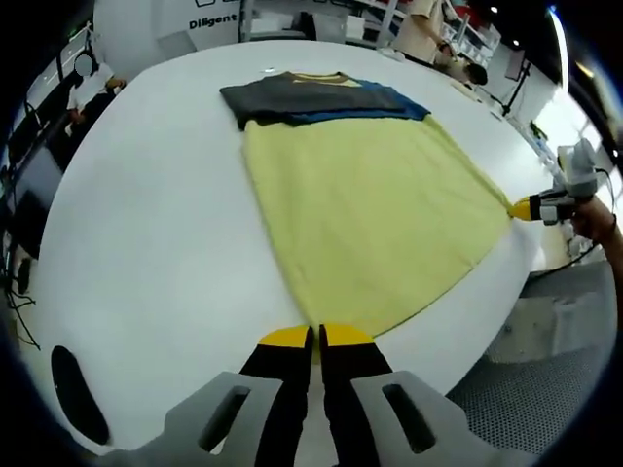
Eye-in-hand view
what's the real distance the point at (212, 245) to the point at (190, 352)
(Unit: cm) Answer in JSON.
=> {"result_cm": 8.0}
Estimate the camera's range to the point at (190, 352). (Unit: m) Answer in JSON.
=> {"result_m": 0.100}
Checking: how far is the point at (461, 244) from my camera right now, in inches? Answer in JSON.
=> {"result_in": 6.8}
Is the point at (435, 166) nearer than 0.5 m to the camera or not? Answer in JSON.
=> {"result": true}
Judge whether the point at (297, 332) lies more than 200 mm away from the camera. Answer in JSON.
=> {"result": false}
